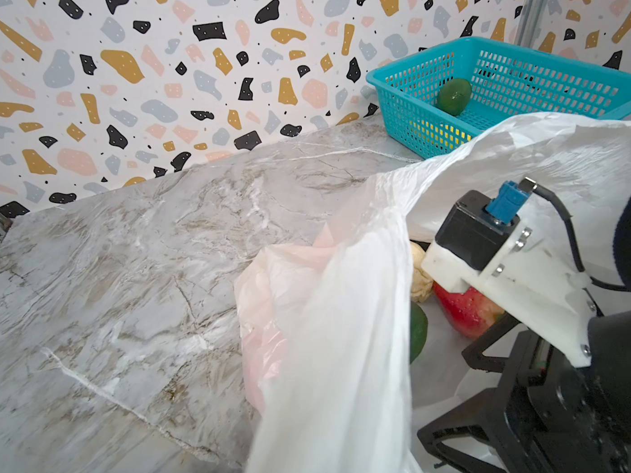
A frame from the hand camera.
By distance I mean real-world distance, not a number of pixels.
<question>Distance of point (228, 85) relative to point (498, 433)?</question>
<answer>26.2 inches</answer>
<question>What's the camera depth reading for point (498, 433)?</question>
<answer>5.2 inches</answer>
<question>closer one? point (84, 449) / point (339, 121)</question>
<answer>point (84, 449)</answer>
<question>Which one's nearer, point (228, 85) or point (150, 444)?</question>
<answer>point (150, 444)</answer>
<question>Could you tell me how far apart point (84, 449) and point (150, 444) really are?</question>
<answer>2.8 inches</answer>
